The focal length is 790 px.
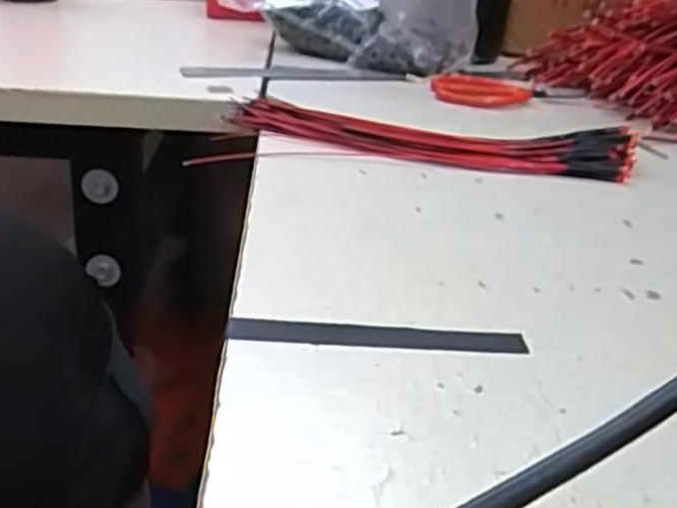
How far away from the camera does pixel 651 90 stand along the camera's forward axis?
62.5 centimetres

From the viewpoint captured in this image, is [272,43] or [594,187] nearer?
[594,187]

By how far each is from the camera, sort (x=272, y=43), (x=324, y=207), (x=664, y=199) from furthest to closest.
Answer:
(x=272, y=43), (x=664, y=199), (x=324, y=207)

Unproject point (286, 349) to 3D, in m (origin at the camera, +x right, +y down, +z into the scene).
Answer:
(-0.020, 0.036, 0.296)

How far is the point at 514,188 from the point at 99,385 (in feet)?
0.87

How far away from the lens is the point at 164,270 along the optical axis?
107.4 centimetres

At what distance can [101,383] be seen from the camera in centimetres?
37.9

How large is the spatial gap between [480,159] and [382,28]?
28.1 cm

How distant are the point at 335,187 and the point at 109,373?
162 mm

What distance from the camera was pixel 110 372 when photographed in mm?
384

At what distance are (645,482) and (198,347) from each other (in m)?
0.83

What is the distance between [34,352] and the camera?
37.3 cm

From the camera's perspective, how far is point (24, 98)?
0.58 metres

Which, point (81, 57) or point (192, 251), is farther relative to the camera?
point (192, 251)

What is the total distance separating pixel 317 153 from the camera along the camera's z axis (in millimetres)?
502

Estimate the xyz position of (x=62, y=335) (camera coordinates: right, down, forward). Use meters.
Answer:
(-0.133, 0.039, 0.379)

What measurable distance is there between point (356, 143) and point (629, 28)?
281mm

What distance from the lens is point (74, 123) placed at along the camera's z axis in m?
0.59

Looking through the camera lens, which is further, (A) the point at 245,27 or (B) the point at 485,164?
(A) the point at 245,27

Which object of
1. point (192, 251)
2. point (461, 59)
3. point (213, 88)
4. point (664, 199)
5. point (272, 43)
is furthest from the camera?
point (192, 251)

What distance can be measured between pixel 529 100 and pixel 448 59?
9.4 cm

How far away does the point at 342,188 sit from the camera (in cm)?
45.0

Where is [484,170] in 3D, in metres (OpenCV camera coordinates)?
(0.092, -0.053, 0.500)
